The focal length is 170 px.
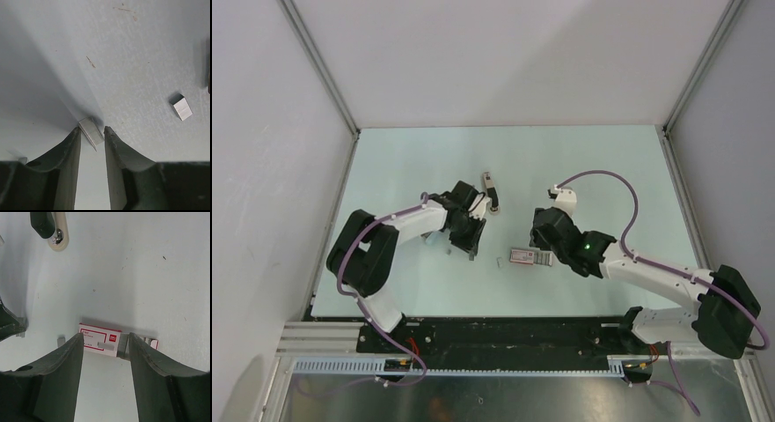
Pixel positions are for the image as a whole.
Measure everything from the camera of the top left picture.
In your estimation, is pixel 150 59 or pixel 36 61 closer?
pixel 36 61

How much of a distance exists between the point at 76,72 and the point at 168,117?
100mm

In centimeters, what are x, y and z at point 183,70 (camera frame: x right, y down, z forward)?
(6.2, -2.8, 14.0)

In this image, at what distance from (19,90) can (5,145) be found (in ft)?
0.166

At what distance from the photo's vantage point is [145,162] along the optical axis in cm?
7.2

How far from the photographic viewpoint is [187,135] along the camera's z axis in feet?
0.629

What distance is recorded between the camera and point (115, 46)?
0.113 metres

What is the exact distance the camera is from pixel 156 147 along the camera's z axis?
0.187m

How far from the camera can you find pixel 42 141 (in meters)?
0.136

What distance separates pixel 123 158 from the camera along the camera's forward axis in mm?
76

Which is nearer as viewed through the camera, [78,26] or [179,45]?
[78,26]

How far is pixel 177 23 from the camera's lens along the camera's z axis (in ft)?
0.386

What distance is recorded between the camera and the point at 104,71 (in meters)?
0.120

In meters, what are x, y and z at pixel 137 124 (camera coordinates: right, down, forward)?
(0.029, 0.018, 0.158)

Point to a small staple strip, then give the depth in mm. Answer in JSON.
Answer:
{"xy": [92, 134], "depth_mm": 142}

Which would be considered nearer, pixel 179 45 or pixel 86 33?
pixel 86 33

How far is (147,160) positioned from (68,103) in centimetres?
7.2

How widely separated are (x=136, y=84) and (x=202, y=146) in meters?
0.140
